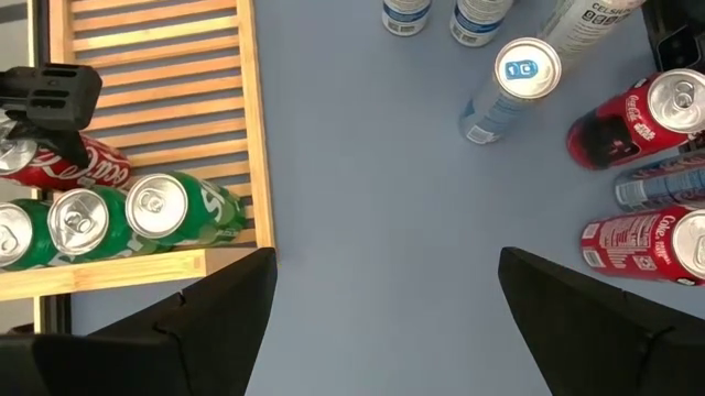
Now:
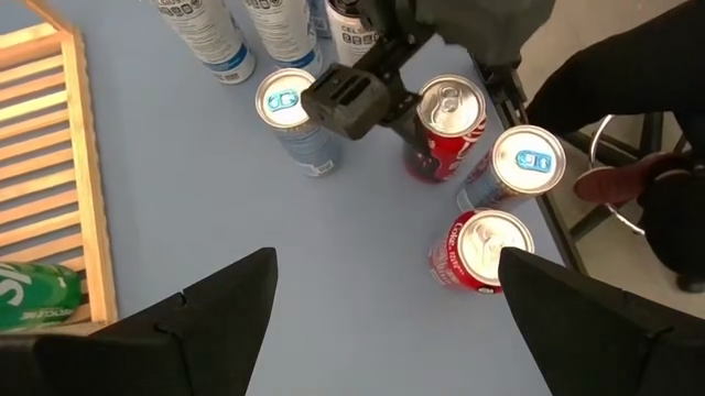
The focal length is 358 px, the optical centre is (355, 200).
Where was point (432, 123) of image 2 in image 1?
[660, 116]
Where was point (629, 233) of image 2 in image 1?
hidden
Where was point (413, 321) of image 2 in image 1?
hidden
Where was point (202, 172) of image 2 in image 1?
[364, 120]
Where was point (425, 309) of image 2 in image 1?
hidden
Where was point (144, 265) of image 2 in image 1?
[302, 201]
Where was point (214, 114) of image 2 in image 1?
[381, 64]
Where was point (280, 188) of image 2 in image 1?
[441, 149]
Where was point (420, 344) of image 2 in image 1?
hidden
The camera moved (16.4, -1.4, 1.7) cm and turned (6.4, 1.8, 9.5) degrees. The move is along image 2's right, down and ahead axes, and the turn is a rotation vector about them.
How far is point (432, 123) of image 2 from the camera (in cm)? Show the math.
Same point in image 1: (660, 116)
Lens distortion: small
Corrected for the turn = (660, 116) rotated by (-6.4, -1.8, -9.5) degrees = (620, 113)
Parallax in x = 620 − 432 = 188 px
Pixels from centre = 620 − 355 = 265 px
Depth = (focal length × move right − pixels from centre × move ahead) ÷ parallax = (358 × 16.4 − 265 × 1.7) ÷ 188 = (5871.2 − 450.5) ÷ 188 = 5420.7 ÷ 188 = 28.8 cm
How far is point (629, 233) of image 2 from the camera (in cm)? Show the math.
Same point in image 1: hidden, so can't triangulate
Estimated depth ≈ 104.2 cm
